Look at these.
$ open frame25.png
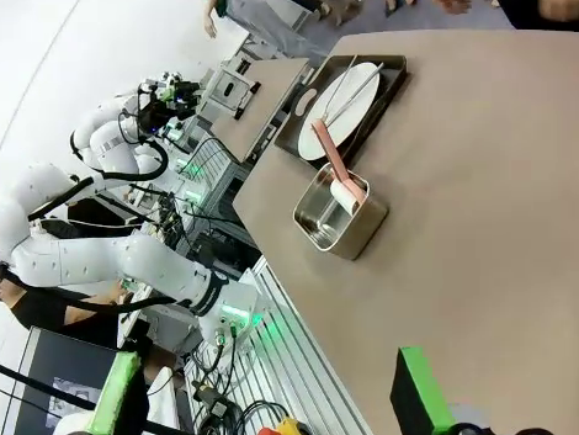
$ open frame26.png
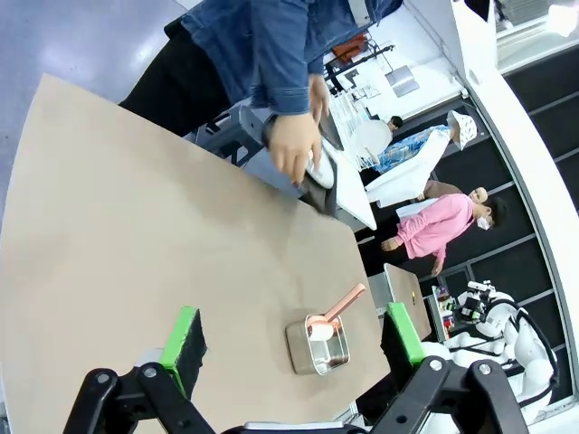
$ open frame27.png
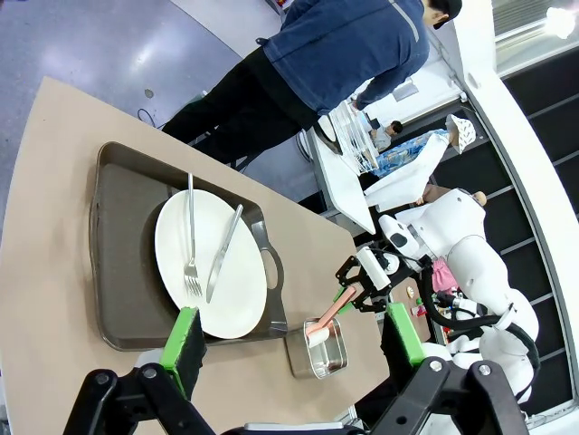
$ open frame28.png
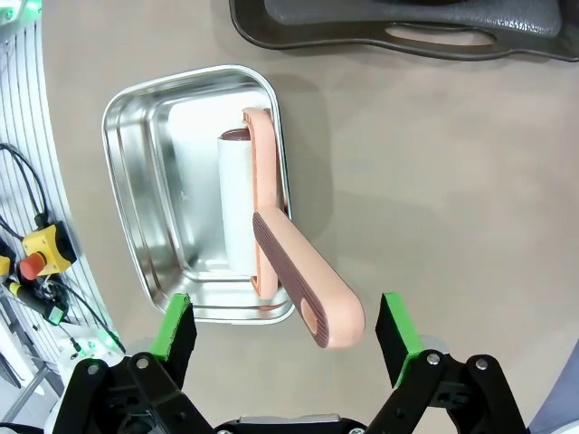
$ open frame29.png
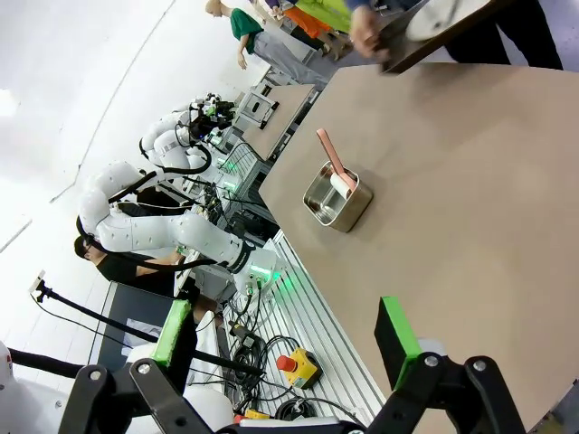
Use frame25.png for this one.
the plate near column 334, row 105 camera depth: 39.7 inches
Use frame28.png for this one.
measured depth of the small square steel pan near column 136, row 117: 8.8 inches
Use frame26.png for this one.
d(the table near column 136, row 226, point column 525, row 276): 169.1 inches
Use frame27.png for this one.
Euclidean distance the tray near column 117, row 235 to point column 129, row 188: 3.2 inches
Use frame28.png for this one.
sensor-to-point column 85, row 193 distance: 11.2 inches
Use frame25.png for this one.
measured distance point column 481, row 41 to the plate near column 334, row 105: 15.7 inches
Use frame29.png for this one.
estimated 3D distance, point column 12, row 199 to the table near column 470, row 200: 187.3 inches
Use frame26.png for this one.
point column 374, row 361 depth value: 39.7 inches
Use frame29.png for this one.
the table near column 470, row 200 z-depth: 18.1 inches
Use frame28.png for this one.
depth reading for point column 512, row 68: 7.7 inches
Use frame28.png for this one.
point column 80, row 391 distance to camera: 2.9 inches
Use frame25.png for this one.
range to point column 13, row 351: 114.1 inches
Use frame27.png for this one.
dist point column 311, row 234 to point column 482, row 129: 161.7 inches
